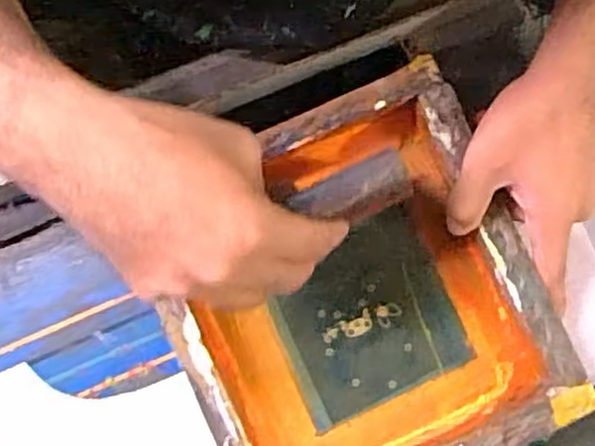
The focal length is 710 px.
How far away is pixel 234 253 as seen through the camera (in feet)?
1.088

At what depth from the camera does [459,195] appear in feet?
1.364

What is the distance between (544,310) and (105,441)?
0.292 m

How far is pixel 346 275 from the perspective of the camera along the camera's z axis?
47.5 centimetres

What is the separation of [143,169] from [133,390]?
0.679 feet

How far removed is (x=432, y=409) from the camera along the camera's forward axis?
46.9 cm

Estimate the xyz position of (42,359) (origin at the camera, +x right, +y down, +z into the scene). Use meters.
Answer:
(-0.161, 0.087, 0.487)

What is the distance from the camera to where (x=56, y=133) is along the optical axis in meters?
0.321

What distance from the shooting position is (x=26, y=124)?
1.052ft

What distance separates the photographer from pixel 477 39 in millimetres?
481

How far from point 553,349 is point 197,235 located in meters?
0.236

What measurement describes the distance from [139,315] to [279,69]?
0.182 meters

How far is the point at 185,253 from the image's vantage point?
0.332 m

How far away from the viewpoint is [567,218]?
40.8cm

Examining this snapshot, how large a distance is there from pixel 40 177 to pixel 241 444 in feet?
0.653

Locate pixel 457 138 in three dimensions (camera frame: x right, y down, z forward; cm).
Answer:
(10.0, -5.3, 43.2)

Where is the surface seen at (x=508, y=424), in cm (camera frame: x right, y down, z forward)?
(13.0, 12.4, 42.5)
